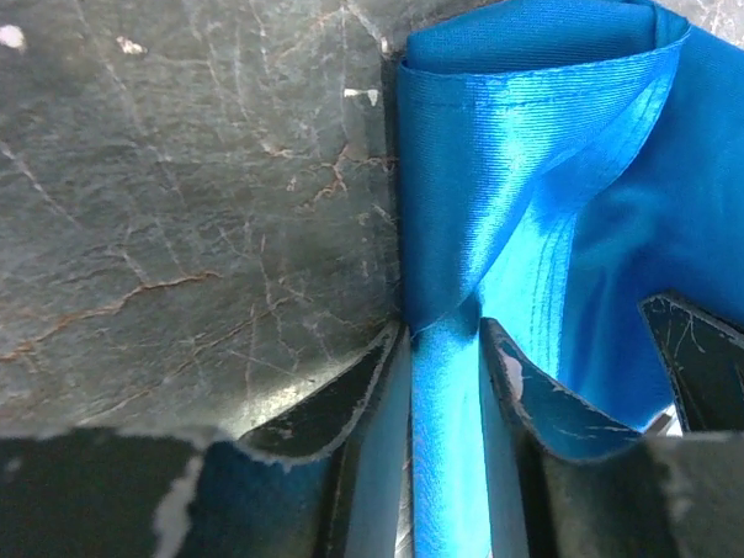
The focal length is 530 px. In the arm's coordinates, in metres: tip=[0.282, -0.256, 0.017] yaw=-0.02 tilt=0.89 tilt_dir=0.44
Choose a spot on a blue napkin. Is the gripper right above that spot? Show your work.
Blue napkin: pixel (630, 164)
Spot straight below the gripper: (441, 330)
Gap right in the picture: about 0.080 m
Gap up in the picture: about 0.030 m
Picture right, in the arm's axes = (cos(yaw), sin(yaw)) = (cos(-0.02), sin(-0.02)) = (1.000, -0.020)
Picture up, in the arm's axes = (-sin(yaw), cos(yaw)) = (0.020, 1.000)
Move = gap right * picture right + gap up * picture up = 0.080 * (1.000, -0.020) + 0.030 * (0.020, 1.000) = (0.081, 0.028) m
Target = tip + move = (0.282, -0.256) + (0.081, 0.028) = (0.363, -0.228) m
Distance to move = sqrt(0.081^2 + 0.028^2) = 0.086 m
Lined up (within 0.02 m)? 0.086 >= 0.02, so no
